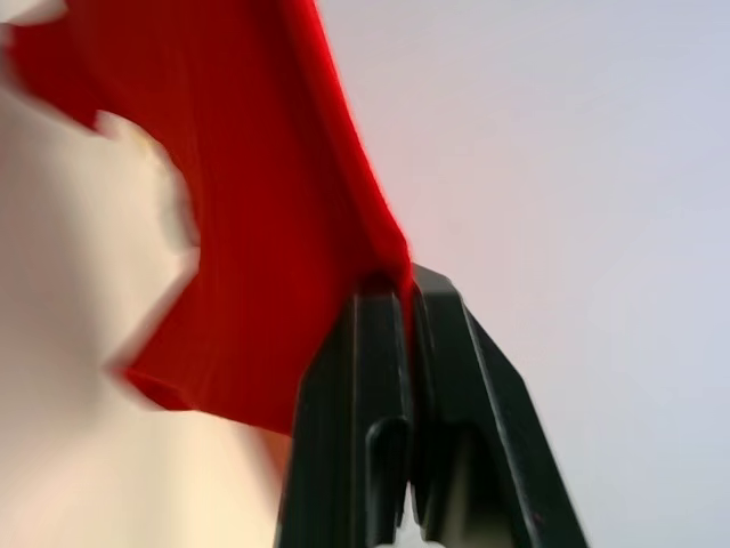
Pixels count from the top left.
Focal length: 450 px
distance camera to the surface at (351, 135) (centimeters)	8.0
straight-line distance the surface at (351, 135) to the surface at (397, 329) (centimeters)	3.5
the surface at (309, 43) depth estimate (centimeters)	7.8
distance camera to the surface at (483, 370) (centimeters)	6.5
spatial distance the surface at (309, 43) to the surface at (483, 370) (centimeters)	6.2
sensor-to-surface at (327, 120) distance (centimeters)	7.9
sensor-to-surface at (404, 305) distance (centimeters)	7.5
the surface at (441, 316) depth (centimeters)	7.1
